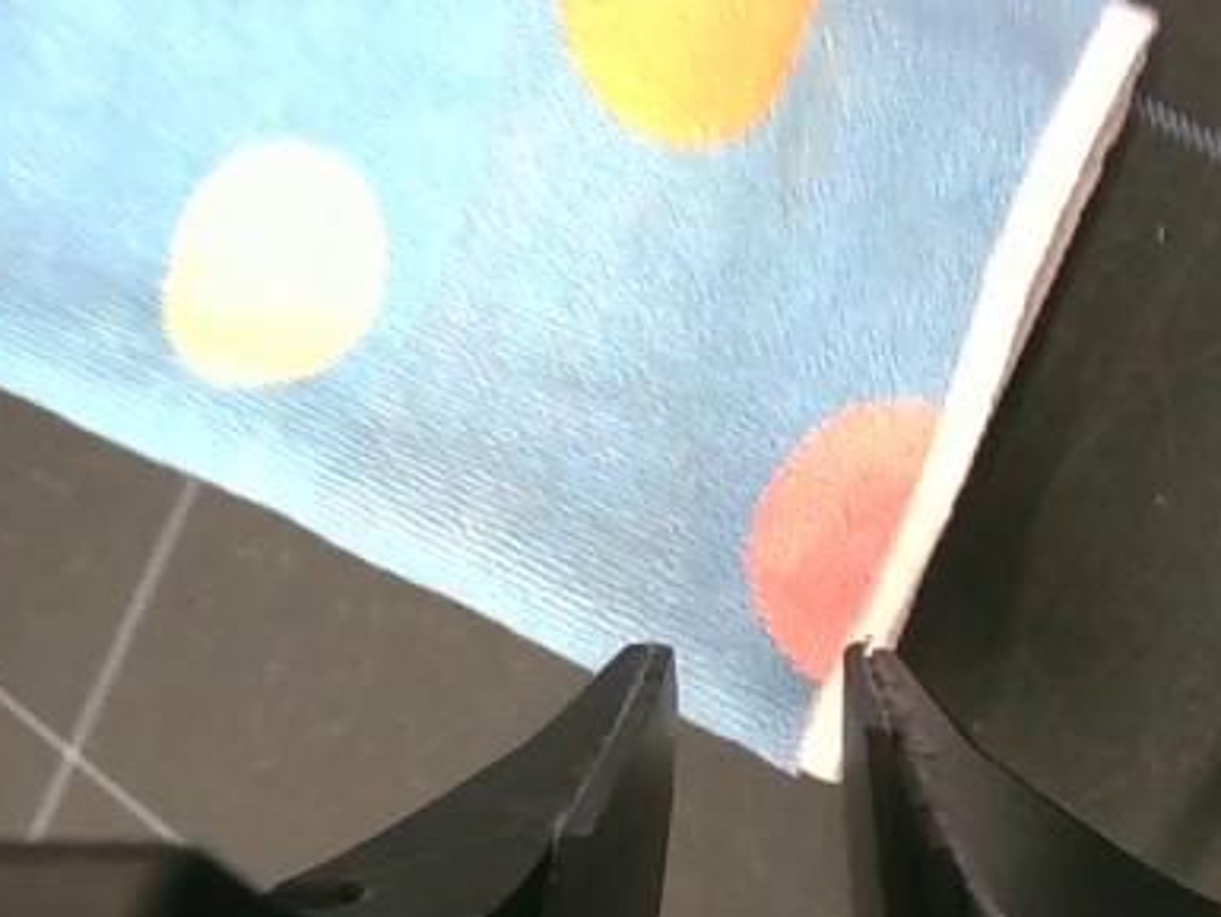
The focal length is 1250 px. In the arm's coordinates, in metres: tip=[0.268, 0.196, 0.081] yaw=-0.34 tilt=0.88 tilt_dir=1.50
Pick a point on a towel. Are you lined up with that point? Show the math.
Towel: at (556, 198)
Spot straight below the gripper: (853, 637)
Gap right in the image ≈ -0.053 m
Gap up in the image ≈ 0.072 m
Image right, in the arm's axes = (cos(yaw), sin(yaw)) = (cos(-0.34), sin(-0.34)) = (0.943, -0.333)
Image up, in the arm's axes = (-sin(yaw), cos(yaw)) = (0.333, 0.943)
Move = gap right * image right + gap up * image up = -0.053 * (0.943, -0.333) + 0.072 * (0.333, 0.943) = (-0.026, 0.086) m
New position = tip + move = (0.268, 0.196) + (-0.026, 0.086) = (0.242, 0.282) m
Length of the move = sqrt((-0.026)^2 + 0.086^2) = 0.090 m
Lined up (within 0.02 m)? 0.090 >= 0.02, so no
